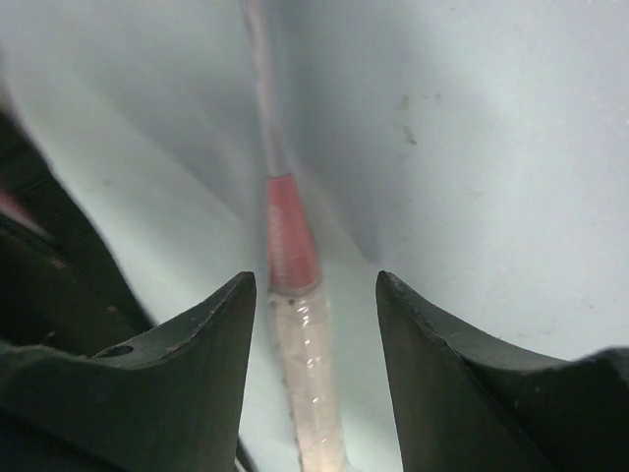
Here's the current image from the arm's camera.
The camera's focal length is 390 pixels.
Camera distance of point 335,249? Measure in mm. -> 162 mm.
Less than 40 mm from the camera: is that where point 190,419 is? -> No.
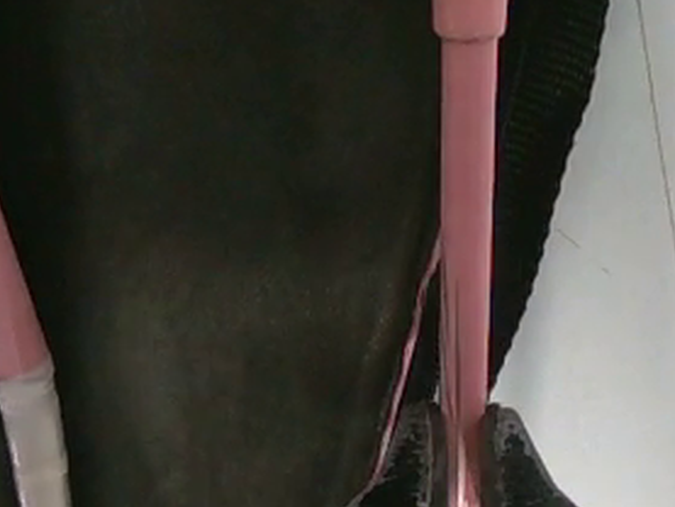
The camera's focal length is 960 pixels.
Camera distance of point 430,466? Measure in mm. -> 113 mm.
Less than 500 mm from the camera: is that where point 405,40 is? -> Yes.
